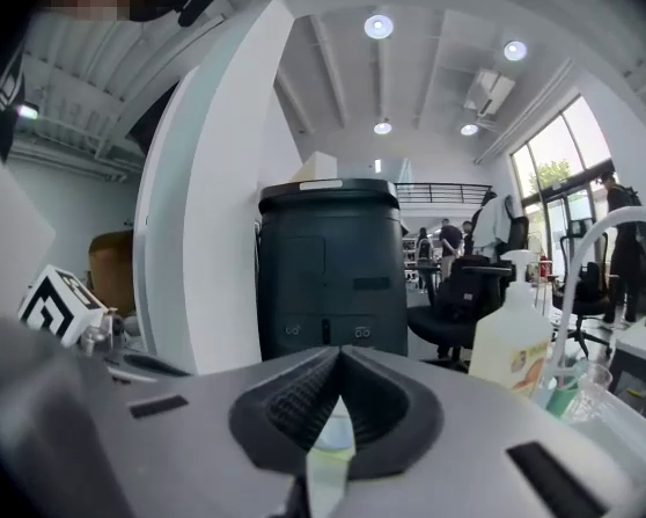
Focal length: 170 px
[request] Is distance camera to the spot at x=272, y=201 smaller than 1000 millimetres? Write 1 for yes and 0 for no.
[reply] 1
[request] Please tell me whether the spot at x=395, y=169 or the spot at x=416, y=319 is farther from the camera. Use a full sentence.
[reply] Seen from the camera, of the spot at x=395, y=169 and the spot at x=416, y=319 the further one is the spot at x=395, y=169.
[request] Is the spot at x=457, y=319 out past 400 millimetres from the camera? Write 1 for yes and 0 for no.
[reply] 1
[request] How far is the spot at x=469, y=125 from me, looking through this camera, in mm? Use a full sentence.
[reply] Relative to the camera, the spot at x=469, y=125 sits at a depth of 3350 millimetres.
